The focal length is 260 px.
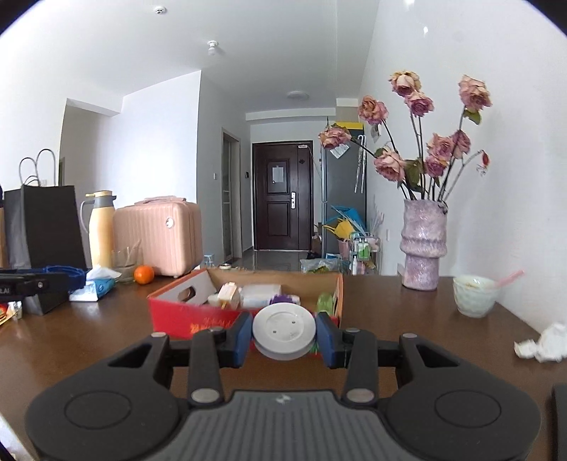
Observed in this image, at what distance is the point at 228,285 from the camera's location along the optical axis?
554 millimetres

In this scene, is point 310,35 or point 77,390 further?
point 310,35

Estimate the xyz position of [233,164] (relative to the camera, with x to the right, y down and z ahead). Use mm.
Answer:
(-890, -1592, 4311)

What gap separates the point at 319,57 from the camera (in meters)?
2.412

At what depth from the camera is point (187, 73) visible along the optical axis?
263.3 cm

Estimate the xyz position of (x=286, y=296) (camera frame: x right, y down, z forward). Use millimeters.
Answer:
(5, 81, 529)

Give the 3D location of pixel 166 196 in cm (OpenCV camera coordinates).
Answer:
(-41.0, -20.5, 83.4)

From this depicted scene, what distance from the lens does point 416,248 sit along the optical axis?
25.01 inches

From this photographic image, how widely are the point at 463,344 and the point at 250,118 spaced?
5124 millimetres

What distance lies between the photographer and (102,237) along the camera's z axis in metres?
0.812

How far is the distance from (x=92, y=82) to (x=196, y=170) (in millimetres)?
2058

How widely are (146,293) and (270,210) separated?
15.128 feet

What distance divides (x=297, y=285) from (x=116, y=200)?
361.6cm

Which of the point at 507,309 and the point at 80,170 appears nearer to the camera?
the point at 507,309

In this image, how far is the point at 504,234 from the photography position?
1.654ft

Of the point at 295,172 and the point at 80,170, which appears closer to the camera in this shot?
the point at 80,170

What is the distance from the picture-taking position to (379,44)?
155.2 centimetres

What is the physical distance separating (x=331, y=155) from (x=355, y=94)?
121.0 cm

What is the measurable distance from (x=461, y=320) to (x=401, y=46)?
1559 mm

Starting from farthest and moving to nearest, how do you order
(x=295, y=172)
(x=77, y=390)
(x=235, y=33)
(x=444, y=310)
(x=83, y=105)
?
(x=295, y=172) > (x=83, y=105) > (x=235, y=33) > (x=444, y=310) > (x=77, y=390)

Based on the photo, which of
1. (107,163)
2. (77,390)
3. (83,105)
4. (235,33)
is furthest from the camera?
(107,163)

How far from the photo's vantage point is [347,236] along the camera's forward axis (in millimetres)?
2765

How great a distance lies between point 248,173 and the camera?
4.939 meters
